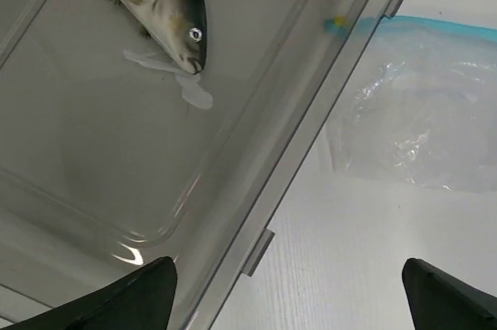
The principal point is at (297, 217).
### Output the position of the grey toy fish minus the position of the fingertips, along camera axes x right, y down, z forward, in mm.
(-95, -180, 148)

